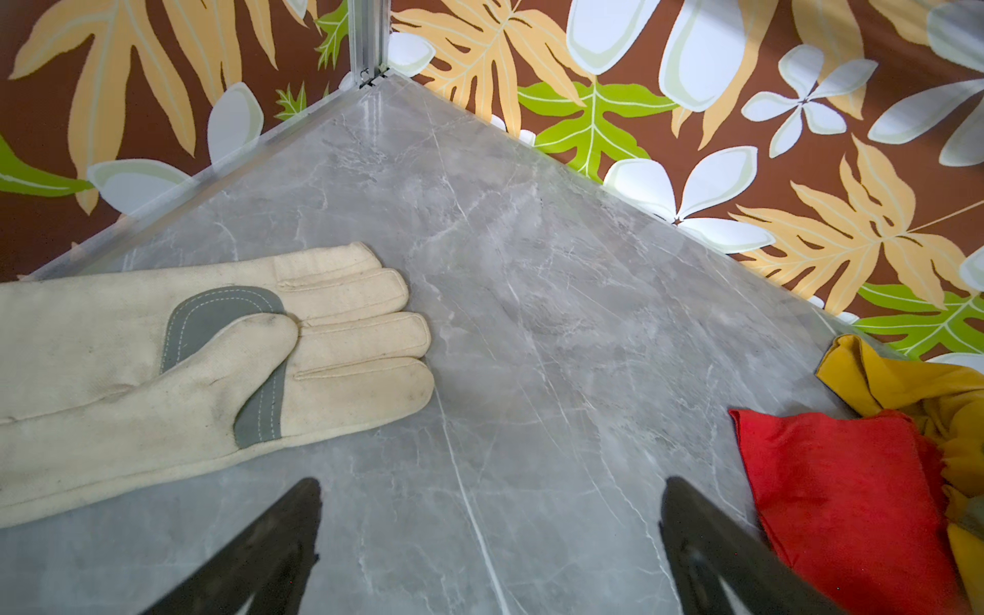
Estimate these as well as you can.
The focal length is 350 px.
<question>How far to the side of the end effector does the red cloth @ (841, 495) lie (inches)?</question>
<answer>10.7 inches right</answer>
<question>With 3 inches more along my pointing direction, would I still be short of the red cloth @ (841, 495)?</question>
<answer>yep</answer>
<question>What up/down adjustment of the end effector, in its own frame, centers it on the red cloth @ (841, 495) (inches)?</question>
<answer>6.1 inches down</answer>
